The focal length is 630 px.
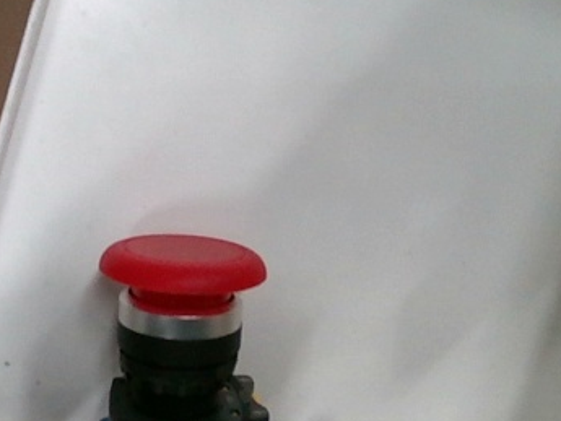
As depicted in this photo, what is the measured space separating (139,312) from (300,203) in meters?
0.06

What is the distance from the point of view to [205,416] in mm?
138

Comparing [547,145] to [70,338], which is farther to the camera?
[547,145]

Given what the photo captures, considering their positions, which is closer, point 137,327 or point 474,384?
point 137,327

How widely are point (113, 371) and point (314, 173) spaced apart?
0.249 ft

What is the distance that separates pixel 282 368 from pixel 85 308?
0.187ft

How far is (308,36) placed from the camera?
167 millimetres

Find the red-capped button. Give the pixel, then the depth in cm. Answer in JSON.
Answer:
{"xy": [176, 413], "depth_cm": 13.8}

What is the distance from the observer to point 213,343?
13.7 cm

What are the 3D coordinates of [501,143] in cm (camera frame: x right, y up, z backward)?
(6.1, 1.9, -18.4)

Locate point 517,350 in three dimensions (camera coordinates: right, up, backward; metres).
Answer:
(0.069, -0.041, -0.194)

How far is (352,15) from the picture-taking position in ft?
0.56

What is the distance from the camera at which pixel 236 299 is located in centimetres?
14.2

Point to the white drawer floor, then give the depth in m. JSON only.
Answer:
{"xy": [366, 112], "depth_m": 0.174}

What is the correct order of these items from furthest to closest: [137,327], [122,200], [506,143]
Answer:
[506,143], [122,200], [137,327]

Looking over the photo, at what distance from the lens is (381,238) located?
0.18 m

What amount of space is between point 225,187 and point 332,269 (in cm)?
3.8

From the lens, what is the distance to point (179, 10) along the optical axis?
0.518 feet

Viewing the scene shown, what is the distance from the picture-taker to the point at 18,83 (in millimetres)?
151
